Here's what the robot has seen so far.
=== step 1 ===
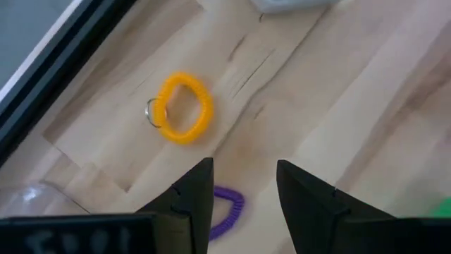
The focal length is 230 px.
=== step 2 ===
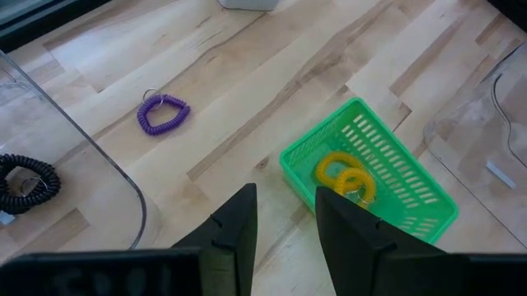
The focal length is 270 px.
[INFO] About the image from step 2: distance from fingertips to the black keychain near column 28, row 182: 27.2 cm
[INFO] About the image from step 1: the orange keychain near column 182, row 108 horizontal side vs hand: left
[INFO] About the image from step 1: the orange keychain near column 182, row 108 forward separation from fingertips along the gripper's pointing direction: 8.8 cm
